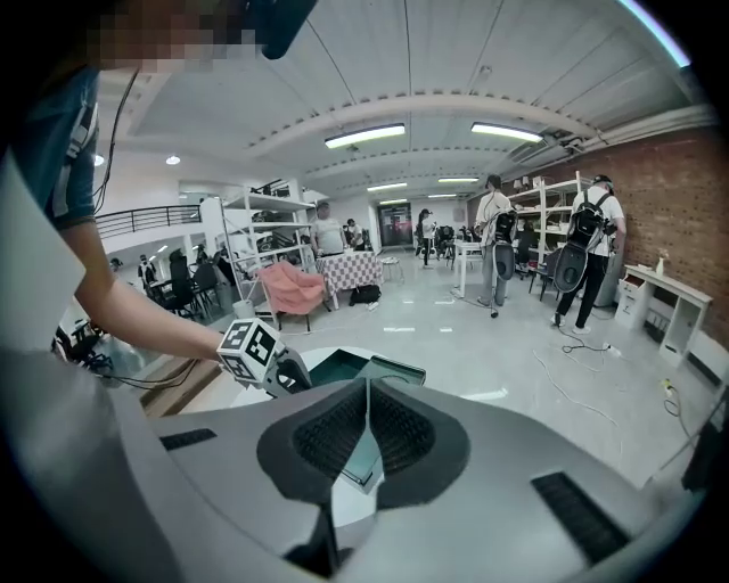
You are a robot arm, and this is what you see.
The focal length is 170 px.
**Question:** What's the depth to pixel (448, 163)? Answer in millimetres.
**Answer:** 4601 millimetres

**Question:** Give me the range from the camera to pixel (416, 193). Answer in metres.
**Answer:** 6.321 metres

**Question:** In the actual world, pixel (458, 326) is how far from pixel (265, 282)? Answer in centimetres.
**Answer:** 285.4 centimetres

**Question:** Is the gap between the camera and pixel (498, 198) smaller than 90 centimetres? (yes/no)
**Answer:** no

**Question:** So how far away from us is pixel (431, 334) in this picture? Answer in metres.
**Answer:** 2.085 metres

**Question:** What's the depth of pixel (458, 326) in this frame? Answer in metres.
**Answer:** 2.148 metres

